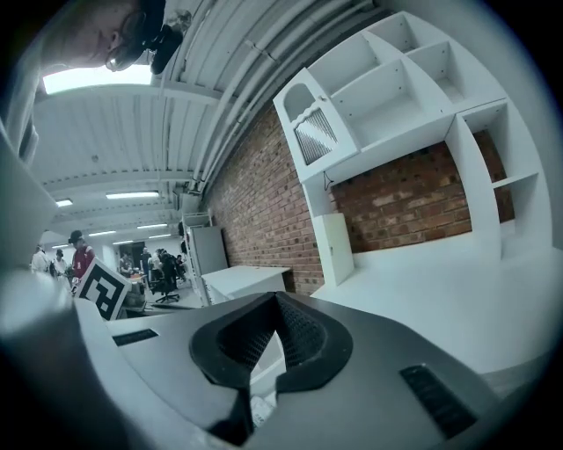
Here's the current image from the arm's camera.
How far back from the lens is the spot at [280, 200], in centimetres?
119.6 centimetres
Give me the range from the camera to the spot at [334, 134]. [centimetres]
46.5 centimetres
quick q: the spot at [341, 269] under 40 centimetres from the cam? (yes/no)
no
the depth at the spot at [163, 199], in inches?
120.5 inches
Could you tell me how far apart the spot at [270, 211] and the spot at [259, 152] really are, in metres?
0.677 metres
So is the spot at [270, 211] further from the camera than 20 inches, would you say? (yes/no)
yes
